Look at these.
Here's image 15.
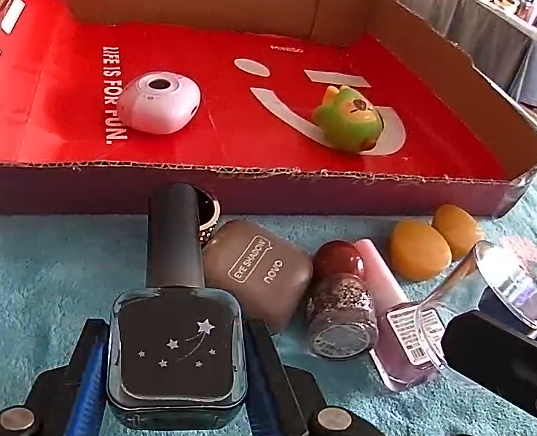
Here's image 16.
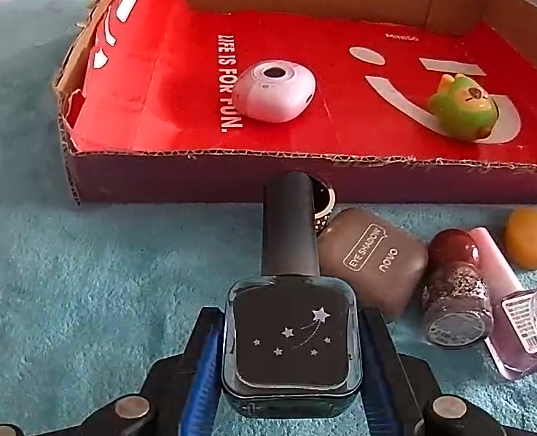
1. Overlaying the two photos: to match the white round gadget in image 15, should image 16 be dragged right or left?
Left.
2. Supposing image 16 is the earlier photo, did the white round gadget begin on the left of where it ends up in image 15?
No.
